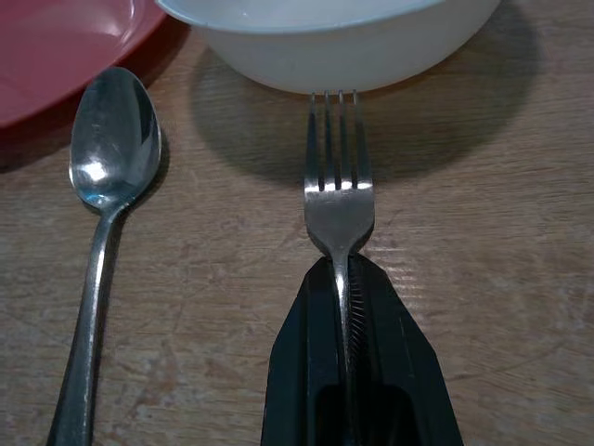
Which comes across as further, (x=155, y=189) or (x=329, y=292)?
(x=155, y=189)

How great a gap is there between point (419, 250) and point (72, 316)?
114 mm

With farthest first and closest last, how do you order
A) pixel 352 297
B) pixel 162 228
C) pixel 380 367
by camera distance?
pixel 162 228, pixel 352 297, pixel 380 367

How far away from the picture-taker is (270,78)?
0.131 m

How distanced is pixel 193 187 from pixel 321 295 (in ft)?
0.257

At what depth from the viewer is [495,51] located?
0.150m

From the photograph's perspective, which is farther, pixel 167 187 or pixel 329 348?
pixel 167 187

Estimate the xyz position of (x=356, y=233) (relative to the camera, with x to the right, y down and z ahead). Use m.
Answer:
(0.017, 0.005, 0.108)

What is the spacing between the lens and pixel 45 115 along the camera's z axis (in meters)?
0.171

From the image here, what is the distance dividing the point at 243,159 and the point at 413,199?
0.065 m

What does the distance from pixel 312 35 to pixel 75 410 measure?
0.122 metres

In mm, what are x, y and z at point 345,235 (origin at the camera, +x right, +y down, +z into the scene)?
(14, 5, 107)

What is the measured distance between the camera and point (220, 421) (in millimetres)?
102

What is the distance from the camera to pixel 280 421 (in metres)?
0.061

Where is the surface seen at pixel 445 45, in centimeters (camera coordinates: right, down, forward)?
(4.7, -5.4, 11.9)

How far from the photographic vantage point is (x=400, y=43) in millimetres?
108

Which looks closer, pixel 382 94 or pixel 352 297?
pixel 352 297

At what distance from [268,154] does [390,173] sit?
46mm

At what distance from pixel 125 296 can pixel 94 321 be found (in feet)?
0.038

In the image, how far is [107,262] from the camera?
129mm

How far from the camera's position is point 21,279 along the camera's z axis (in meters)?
0.135

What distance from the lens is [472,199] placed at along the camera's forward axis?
0.393ft

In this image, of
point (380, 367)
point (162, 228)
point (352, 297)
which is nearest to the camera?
point (380, 367)
